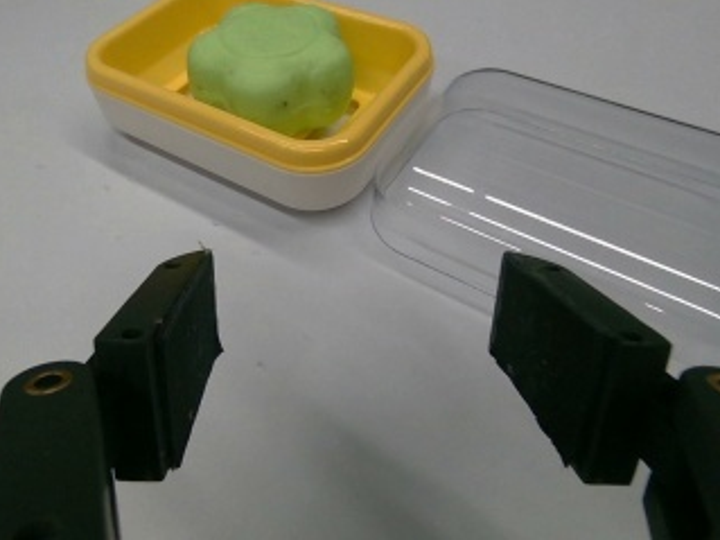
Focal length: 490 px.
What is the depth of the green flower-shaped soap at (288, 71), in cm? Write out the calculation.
Actual span ≈ 6.3 cm
Opposite edges: (188, 71), (353, 71)
Span in the image = 353 − 188 = 165 px
Depth = focal length × actual span ÷ span in the image = 490 × 6.3 ÷ 165 = 18.7 cm
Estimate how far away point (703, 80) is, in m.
0.23
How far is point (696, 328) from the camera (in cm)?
15.6
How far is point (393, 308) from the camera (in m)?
0.17
